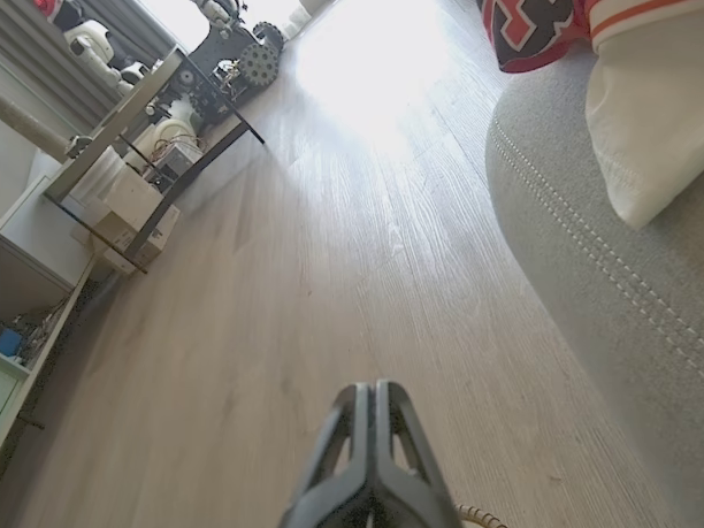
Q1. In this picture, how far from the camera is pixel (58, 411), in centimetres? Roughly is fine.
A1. Somewhere near 206 centimetres.

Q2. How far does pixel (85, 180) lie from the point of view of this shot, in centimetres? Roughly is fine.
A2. Approximately 239 centimetres.

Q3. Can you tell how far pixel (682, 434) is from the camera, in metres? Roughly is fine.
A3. Approximately 0.21 metres.

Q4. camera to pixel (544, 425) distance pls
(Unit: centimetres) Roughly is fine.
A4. Looks like 63 centimetres.

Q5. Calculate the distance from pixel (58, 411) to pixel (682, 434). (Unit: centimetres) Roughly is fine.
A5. 225 centimetres

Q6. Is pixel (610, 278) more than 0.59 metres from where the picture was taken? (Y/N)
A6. N.

